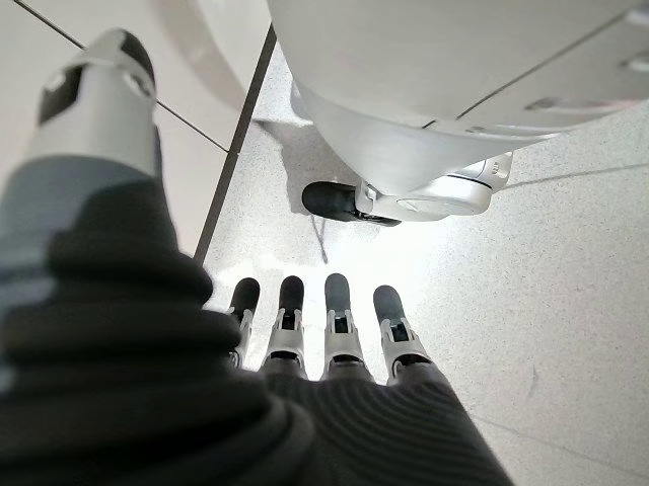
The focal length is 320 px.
- Looking at this photo, what's the depth of the floor @ (568,334)?
- I'd say 55.1cm.
- Given the surface at (483,246) and the surface at (190,108), return the one farther from the camera.
- The surface at (483,246), it's more distant.
- Which has the lower depth value, the surface at (136,17) or the surface at (588,361)?
- The surface at (136,17) is nearer.
- Find the depth of the surface at (594,183).
- Its depth is about 56.3cm.
